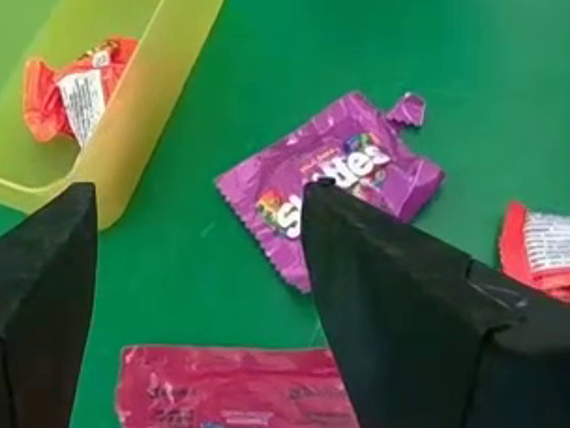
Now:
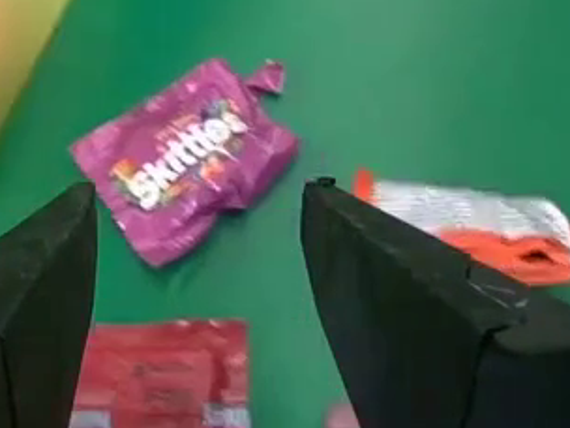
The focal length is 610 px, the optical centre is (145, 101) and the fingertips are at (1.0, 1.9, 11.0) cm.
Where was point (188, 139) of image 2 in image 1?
[331, 172]
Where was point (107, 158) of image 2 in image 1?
[252, 190]
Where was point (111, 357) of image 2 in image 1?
[264, 380]
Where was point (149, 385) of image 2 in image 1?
[306, 408]
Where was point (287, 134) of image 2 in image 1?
[431, 165]
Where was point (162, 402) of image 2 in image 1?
[320, 425]
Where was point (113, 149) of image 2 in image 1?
[257, 181]
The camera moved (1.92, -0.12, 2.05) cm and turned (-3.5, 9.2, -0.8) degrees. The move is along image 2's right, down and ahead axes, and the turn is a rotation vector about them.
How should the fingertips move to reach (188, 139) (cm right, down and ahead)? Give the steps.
In image 1: (331, 172)
Lens distortion: small
With the camera's turn undone = (331, 172) rotated by (3.5, -9.2, 0.8) degrees = (227, 134)
Shift in x = 227 - 188 = 39 px
Pixels from centre = 227 - 145 = 82 px
Depth = (focal length * move right - pixels from centre * move ahead) / shift = (610 * 1.92 - 82 * 2.05) / 39 = (1171.2 - 168.1) / 39 = 1003.1 / 39 = 25.7 cm
Right of the camera = (x - centre x) * depth / focal length = (188 - 145) * 25.7 / 610 = 1.8 cm
Down from the camera = (y - centre y) * depth / focal length = (139 - 101) * 25.7 / 610 = 1.6 cm
From the fingertips = (right, down, depth) - fingertips = (1.8, 1.6, 25.7) - (1.0, 1.9, 11.0) = (0.8, -0.3, 14.7) cm
Would closing now pinch that exact spot? no
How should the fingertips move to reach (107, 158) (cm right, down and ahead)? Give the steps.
In image 1: (252, 190)
Lens distortion: small
With the camera's turn undone = (252, 190) rotated by (3.5, -9.2, 0.8) degrees = (152, 152)
Shift in x = 152 - 107 = 45 px
Pixels from centre = 152 - 145 = 7 px
Depth = (focal length * move right - pixels from centre * move ahead) / shift = (610 * 1.92 - 7 * 2.05) / 45 = (1171.2 - 14.35) / 45 = 1156.85 / 45 = 25.7 cm
Right of the camera = (x - centre x) * depth / focal length = (107 - 145) * 25.7 / 610 = -1.6 cm
Down from the camera = (y - centre y) * depth / focal length = (158 - 101) * 25.7 / 610 = 2.4 cm
From the fingertips = (right, down, depth) - fingertips = (-1.6, 2.4, 25.7) - (1.0, 1.9, 11.0) = (-2.6, 0.5, 14.7) cm
Would closing now pinch that exact spot? no
